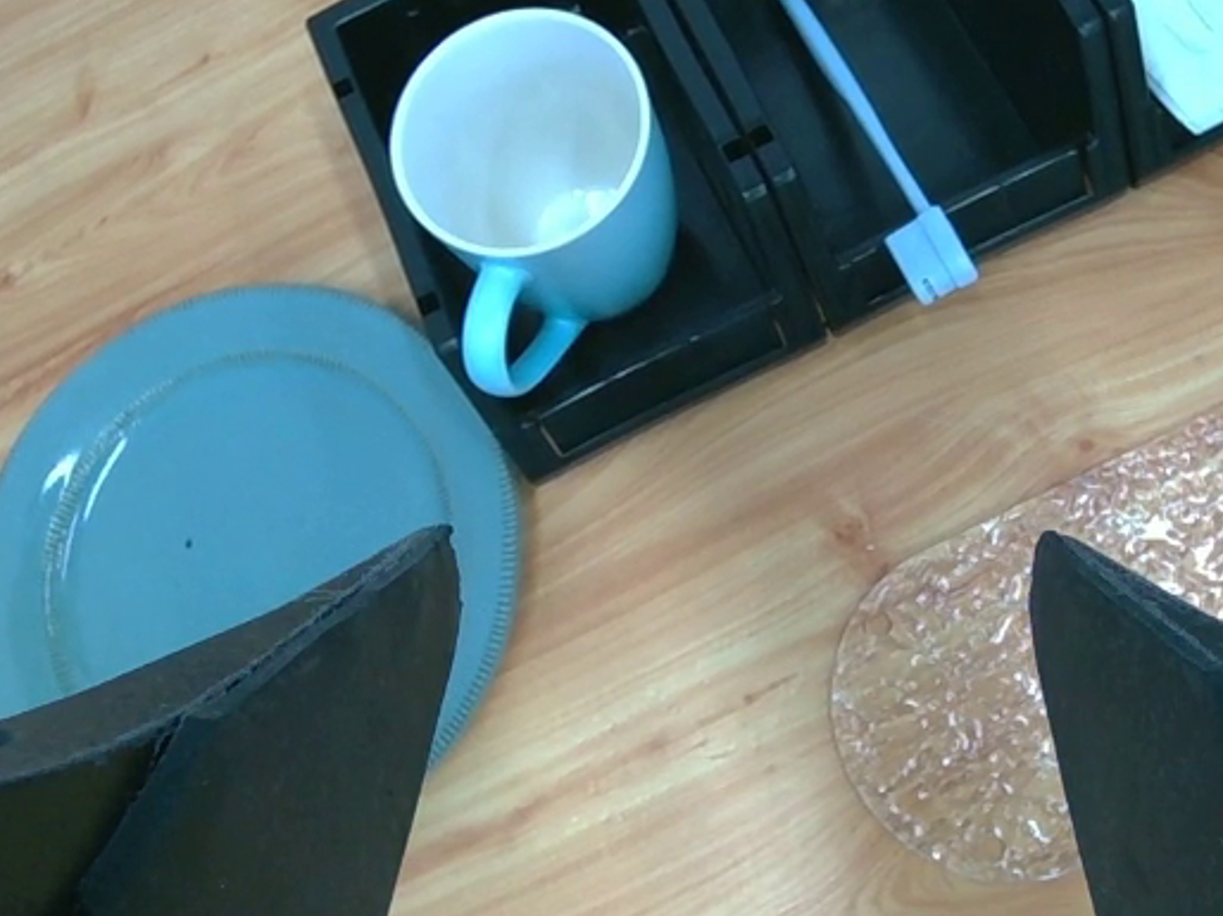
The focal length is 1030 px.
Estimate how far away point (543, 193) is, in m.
0.400
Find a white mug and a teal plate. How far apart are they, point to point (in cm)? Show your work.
White mug: at (534, 160), depth ≈ 38.3 cm
Teal plate: at (224, 517), depth ≈ 40.4 cm
Gap in the image plane ≈ 18.5 cm
Depth gap = 40.4 - 38.3 = 2.1 cm
Total distance = √(gap in the image plane² + depth gap²) = √(18.5² + 2.1²) = 18.6 cm
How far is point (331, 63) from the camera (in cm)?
36.2
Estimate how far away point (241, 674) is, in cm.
9.0
